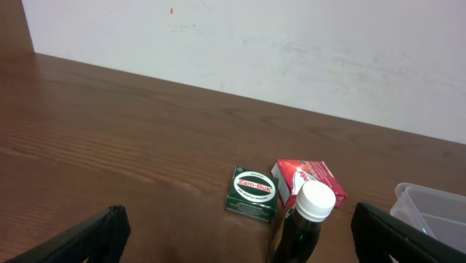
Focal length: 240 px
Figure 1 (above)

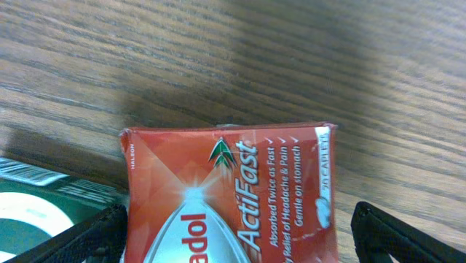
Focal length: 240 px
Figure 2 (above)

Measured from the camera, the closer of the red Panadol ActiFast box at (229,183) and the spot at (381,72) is the red Panadol ActiFast box at (229,183).
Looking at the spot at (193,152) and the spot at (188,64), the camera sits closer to the spot at (193,152).
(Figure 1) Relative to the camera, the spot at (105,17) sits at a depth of 0.539m.
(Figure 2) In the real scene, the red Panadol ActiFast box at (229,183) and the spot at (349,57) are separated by 0.099m, point to point.
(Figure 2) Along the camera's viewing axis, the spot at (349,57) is 0.130m out.
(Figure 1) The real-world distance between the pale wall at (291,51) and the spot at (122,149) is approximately 0.409m.
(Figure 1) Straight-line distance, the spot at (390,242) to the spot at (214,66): 0.545m.
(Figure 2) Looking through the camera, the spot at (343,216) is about 0.132m away.
